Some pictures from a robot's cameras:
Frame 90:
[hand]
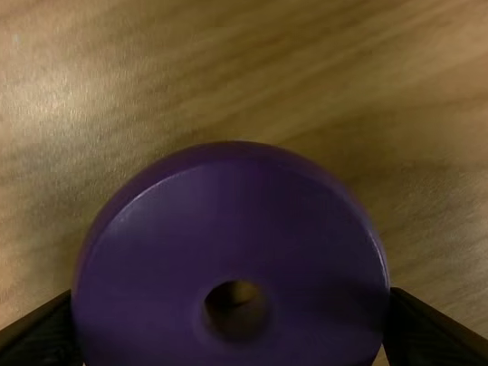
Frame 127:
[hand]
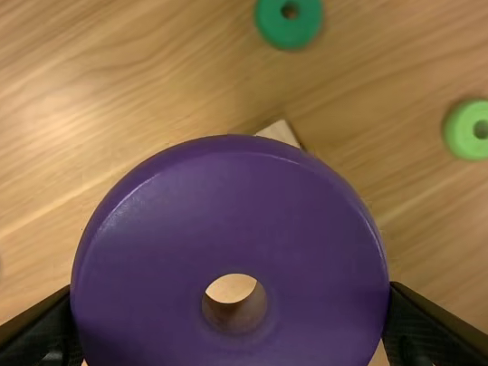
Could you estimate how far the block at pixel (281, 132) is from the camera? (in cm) about 30.1cm
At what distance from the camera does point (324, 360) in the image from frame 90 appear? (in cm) about 8.1cm
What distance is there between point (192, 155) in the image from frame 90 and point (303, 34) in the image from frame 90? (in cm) about 4.7cm
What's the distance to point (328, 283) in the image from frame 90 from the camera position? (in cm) about 7.7cm
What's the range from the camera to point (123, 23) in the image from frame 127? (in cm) about 30.5cm
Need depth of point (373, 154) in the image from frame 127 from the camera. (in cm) about 32.8cm
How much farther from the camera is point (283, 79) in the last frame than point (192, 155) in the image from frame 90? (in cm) 24.5cm
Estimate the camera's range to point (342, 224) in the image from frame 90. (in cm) about 7.6cm
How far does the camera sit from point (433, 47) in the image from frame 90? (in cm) about 9.9cm
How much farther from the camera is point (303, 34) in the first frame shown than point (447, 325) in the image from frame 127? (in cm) 2.6cm
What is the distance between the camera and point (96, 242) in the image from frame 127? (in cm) about 7.5cm
